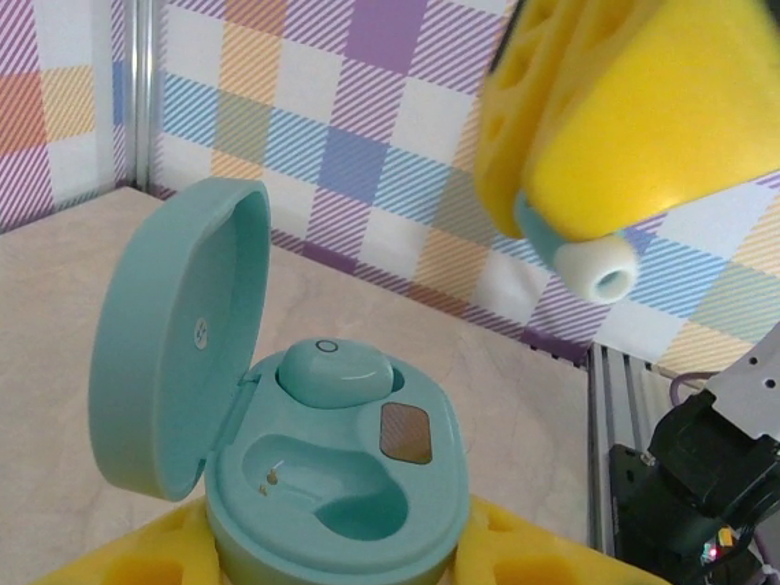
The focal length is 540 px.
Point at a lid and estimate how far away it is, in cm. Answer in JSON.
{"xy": [148, 396], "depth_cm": 6.2}
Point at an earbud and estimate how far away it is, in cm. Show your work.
Pixel: (325, 373)
Edge pixels: (278, 374), (393, 374)
Size in the image = 393 − 278 = 115 px
True size ≈ 2.1 cm
Distance = focal length × true size ÷ size in the image = 540 × 2.1 ÷ 115 = 9.9 cm
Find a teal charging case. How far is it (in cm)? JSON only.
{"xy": [325, 445], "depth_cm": 8.4}
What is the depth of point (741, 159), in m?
0.074
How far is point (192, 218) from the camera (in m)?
0.073
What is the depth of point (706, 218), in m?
0.623
